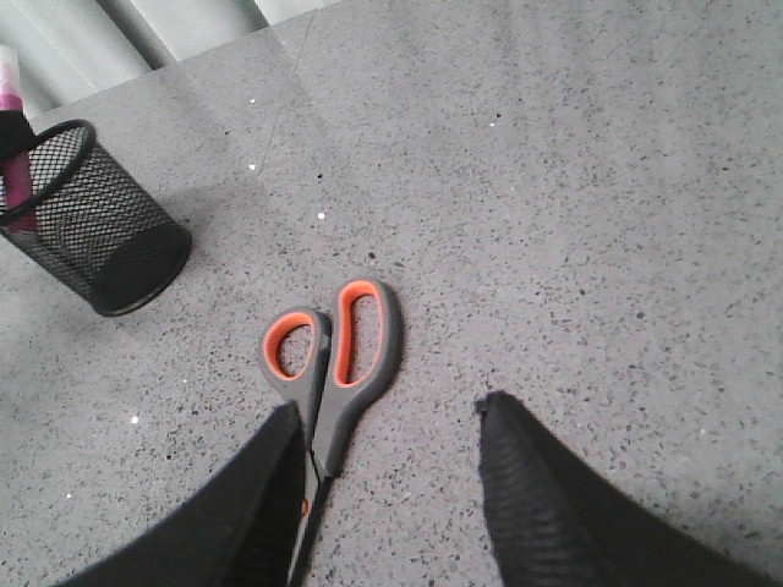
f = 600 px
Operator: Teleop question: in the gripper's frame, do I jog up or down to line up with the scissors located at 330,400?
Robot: down
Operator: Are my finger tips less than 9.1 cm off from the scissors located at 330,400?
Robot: no
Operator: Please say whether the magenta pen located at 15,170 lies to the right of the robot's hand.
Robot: no
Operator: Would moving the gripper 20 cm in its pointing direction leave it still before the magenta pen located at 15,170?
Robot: yes
